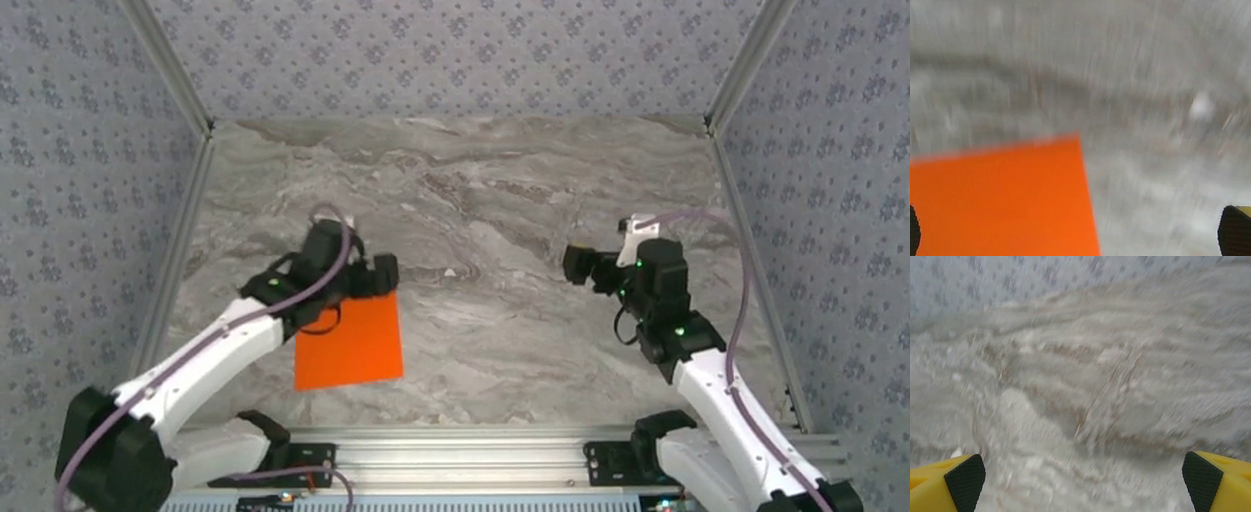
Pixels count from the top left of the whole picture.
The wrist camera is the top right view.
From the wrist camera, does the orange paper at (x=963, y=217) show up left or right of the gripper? left
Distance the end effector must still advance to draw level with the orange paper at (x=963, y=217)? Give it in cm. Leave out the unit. 8.4
